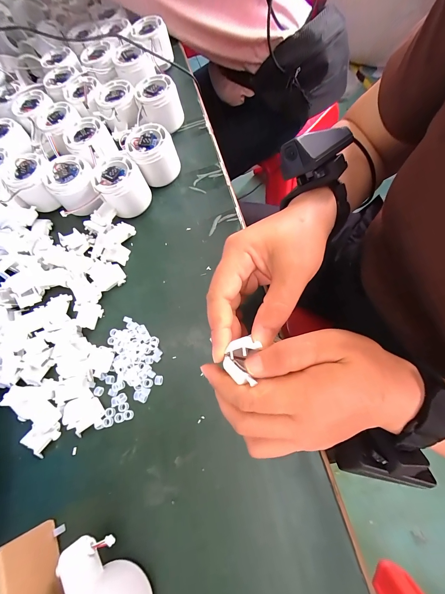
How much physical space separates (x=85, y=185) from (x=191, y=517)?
36.2 centimetres

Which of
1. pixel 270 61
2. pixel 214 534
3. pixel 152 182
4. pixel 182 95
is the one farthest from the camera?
pixel 270 61

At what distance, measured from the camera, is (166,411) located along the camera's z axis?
24.7 cm

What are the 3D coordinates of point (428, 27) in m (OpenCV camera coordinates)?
(0.153, -0.201, 0.190)

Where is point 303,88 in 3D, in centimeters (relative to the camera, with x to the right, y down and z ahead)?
(17.0, -43.8, 53.8)

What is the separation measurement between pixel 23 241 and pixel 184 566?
14.64 inches

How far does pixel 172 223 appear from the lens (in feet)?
1.063

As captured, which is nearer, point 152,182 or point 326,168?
point 326,168

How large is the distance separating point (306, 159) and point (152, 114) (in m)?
0.256

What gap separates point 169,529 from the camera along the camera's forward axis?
21.6 cm

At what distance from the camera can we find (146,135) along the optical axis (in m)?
0.318

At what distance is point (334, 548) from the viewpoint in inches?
7.56

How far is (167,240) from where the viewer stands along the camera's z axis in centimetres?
31.6

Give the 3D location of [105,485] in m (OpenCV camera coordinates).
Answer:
(-0.108, 0.173, 0.236)

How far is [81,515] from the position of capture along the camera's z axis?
0.749 feet

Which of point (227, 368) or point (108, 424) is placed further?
point (108, 424)

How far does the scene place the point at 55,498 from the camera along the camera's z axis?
235 mm

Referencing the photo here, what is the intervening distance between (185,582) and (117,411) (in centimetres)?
14.3

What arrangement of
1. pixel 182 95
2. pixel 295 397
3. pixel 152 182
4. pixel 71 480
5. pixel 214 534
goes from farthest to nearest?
1. pixel 182 95
2. pixel 152 182
3. pixel 71 480
4. pixel 214 534
5. pixel 295 397

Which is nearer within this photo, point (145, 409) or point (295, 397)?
point (295, 397)

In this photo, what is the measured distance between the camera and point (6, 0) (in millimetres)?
460

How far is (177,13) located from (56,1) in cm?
27.4

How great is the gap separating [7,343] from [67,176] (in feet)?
0.672
